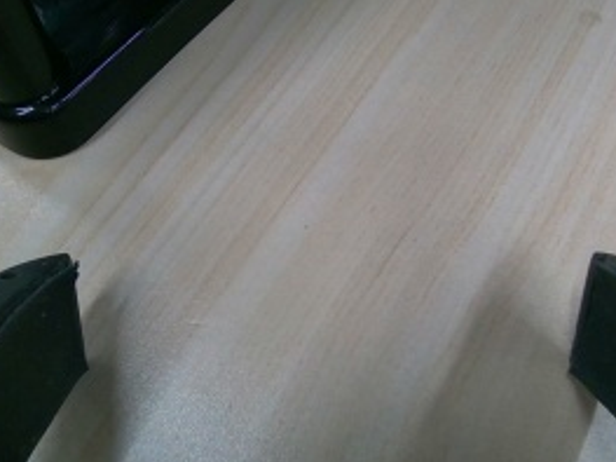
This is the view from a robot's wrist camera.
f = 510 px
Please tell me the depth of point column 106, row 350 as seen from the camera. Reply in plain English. Roughly 95 millimeters from the viewpoint.
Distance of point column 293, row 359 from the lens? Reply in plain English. It's about 97 millimeters away.
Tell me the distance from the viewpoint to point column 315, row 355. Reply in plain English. Roughly 98 millimeters from the viewpoint.
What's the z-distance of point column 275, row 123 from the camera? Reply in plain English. I'd say 123 millimeters.
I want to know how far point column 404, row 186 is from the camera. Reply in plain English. That's 117 millimeters.
